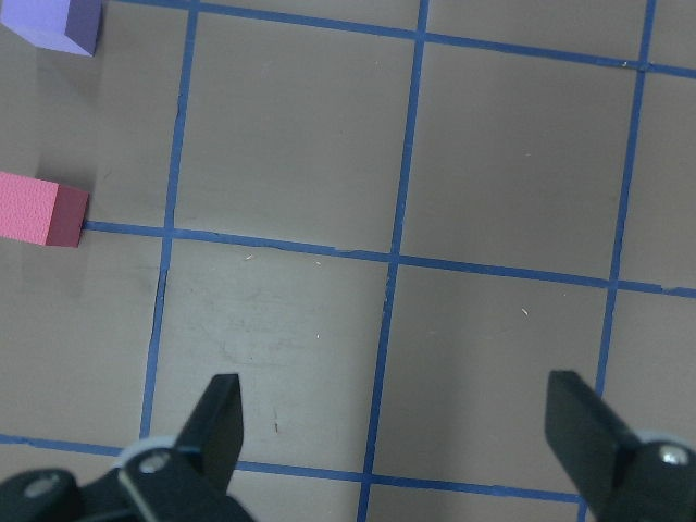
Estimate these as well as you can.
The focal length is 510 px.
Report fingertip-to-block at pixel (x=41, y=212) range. About 0.442 m
